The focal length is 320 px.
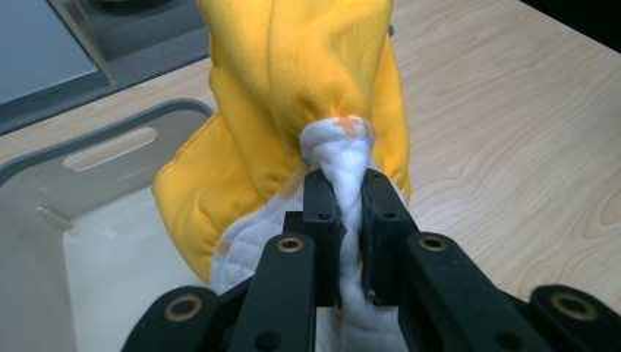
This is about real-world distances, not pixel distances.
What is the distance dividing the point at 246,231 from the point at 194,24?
161.3cm

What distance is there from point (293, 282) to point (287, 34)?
2.78 inches

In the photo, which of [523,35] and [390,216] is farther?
[523,35]

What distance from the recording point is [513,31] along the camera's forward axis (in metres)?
0.479

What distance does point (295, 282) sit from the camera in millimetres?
61

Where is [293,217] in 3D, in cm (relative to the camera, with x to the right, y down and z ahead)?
(-0.5, 1.2, 9.4)

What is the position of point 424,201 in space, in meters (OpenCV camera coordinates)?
(0.118, 0.026, 0.331)

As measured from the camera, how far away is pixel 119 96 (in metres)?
0.429

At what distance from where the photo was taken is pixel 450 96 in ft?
1.348

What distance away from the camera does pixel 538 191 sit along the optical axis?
1.095 ft

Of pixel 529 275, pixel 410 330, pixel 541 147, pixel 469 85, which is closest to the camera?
pixel 410 330

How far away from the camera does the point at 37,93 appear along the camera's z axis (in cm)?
123.5

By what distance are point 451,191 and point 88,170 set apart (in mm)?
364

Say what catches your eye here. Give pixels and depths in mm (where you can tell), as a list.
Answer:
- yellow-and-white cloth (308, 88): 93 mm
- grey bin (110, 147)

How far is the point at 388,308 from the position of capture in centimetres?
8.5

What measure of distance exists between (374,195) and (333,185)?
0.043 feet

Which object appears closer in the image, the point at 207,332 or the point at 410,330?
the point at 207,332

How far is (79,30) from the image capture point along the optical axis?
1.145 m
